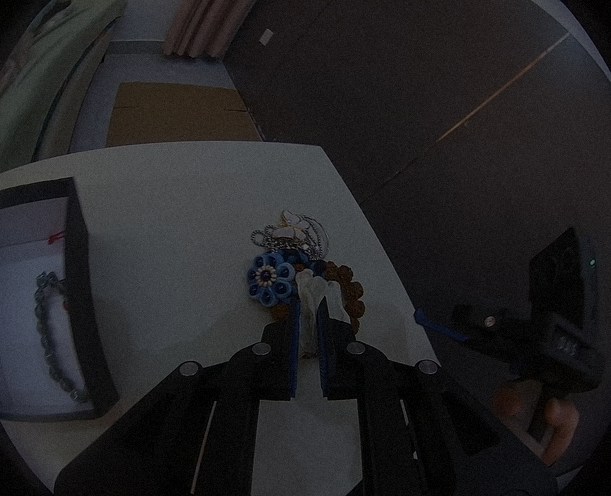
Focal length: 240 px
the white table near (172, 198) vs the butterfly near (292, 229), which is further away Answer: the butterfly
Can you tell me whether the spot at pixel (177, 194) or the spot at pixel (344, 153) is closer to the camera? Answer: the spot at pixel (177, 194)
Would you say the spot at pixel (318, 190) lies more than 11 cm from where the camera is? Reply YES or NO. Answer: YES
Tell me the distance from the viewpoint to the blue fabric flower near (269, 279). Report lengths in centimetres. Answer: roughly 16.8 cm
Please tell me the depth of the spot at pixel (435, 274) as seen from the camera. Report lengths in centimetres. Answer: roughly 57.4 cm
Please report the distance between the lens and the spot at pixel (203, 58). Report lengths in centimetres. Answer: roughly 110.9 cm
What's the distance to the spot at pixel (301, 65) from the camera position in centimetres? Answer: roughly 75.2 cm
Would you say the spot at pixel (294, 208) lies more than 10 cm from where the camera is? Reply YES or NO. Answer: YES
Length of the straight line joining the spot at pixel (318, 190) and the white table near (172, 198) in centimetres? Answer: roughly 16.8 cm
